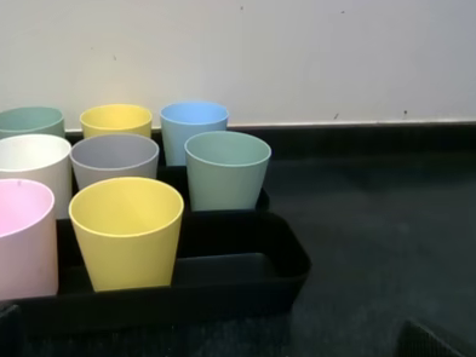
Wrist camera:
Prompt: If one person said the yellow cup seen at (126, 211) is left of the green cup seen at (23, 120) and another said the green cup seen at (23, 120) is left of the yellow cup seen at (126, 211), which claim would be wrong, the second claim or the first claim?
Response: The first claim.

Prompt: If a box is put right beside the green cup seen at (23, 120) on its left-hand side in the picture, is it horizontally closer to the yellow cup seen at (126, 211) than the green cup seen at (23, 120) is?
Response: No.

